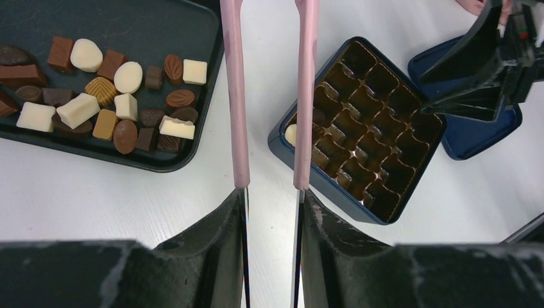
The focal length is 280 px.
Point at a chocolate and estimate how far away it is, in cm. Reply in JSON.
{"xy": [59, 62], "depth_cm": 29.5}
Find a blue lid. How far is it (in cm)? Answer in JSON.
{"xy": [471, 135], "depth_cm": 45.8}
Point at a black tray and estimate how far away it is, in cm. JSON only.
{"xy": [150, 29], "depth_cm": 34.1}
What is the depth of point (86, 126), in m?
0.29
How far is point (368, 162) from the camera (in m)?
0.36
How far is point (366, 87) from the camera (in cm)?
36.3
